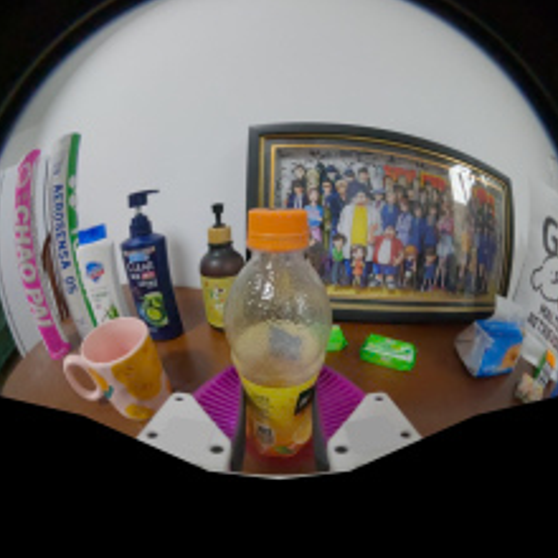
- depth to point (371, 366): 282 mm
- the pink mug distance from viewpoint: 153 mm
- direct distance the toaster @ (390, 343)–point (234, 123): Not in this picture
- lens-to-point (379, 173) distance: 336 mm
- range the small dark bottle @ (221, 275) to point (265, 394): 245 mm
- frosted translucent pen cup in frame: False
